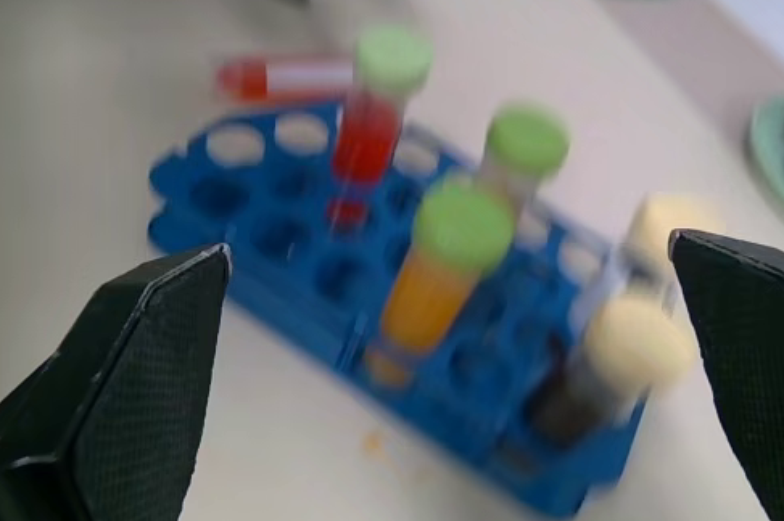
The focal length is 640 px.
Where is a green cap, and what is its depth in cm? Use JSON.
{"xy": [527, 140], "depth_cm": 25.9}
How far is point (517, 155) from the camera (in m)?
0.255
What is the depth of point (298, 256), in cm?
28.7
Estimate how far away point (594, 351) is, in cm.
22.2
